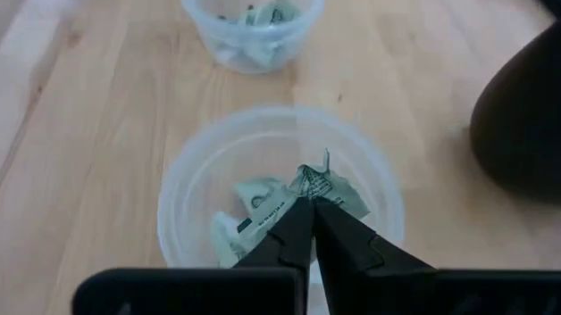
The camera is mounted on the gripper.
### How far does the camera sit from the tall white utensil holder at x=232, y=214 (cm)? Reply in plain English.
I don't see a tall white utensil holder.

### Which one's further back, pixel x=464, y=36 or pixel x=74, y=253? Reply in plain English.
Of pixel x=464, y=36 and pixel x=74, y=253, the one with the larger depth is pixel x=464, y=36.

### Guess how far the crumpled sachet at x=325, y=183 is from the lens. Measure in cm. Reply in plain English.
Looking through the camera, the crumpled sachet at x=325, y=183 is about 11.4 cm away.

